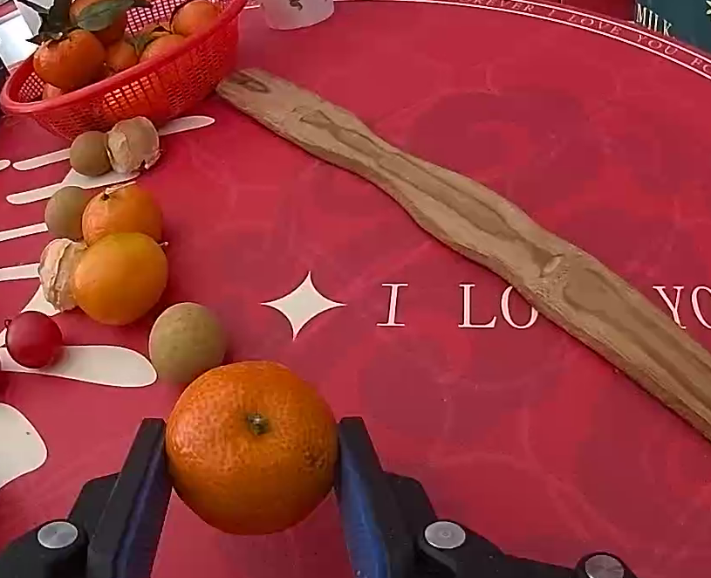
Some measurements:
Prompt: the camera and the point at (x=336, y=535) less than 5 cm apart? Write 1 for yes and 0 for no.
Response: 0

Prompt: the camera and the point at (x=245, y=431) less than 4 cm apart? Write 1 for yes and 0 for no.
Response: 0

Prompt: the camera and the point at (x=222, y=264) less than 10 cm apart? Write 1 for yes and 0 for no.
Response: 0

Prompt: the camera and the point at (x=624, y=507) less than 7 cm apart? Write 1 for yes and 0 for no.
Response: 0

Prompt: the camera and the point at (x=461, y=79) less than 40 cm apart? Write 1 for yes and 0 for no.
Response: 1

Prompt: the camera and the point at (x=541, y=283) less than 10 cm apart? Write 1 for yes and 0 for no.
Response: 0

